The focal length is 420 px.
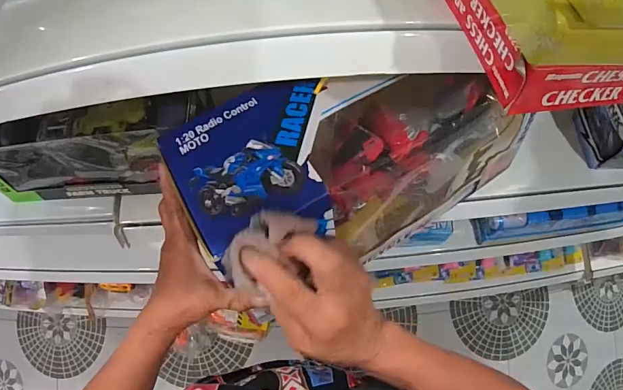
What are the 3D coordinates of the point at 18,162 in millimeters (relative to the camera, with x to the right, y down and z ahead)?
(-434, -51, 511)

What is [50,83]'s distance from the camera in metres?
0.244

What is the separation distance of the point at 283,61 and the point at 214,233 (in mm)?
136

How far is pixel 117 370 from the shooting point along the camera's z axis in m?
0.329

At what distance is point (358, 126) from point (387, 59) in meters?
0.137

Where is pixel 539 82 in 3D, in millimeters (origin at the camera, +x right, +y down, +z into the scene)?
(121, -58, 191)

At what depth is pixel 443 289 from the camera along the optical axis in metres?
1.191

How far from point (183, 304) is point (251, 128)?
167mm

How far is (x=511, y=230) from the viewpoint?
0.795 meters

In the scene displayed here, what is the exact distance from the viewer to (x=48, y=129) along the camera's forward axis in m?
0.490

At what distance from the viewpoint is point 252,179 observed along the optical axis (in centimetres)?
32.1

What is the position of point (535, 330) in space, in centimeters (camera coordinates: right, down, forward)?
(79.4, 46.2, 125.3)

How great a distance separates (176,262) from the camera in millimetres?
359

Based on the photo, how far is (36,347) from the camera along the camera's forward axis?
1168 millimetres

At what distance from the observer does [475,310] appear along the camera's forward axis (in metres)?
1.277
